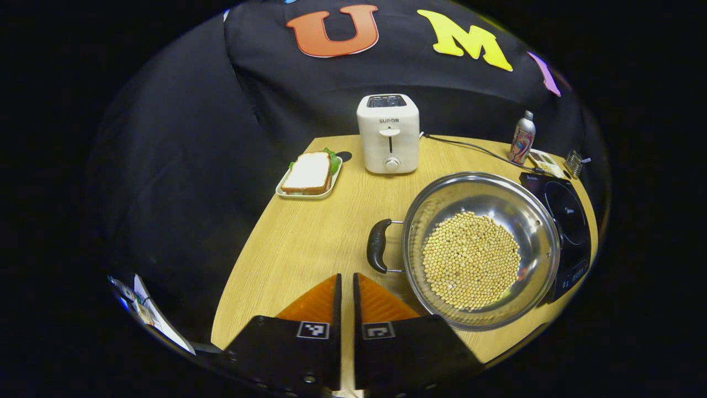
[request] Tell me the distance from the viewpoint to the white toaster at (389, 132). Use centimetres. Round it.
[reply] 29 cm
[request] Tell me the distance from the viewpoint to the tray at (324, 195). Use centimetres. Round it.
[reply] 35 cm
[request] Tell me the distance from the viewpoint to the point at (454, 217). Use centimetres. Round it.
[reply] 27 cm
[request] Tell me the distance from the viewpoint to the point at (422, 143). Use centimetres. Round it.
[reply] 46 cm
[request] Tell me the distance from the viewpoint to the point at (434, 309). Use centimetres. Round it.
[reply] 13 cm
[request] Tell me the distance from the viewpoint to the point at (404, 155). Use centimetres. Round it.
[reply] 33 cm
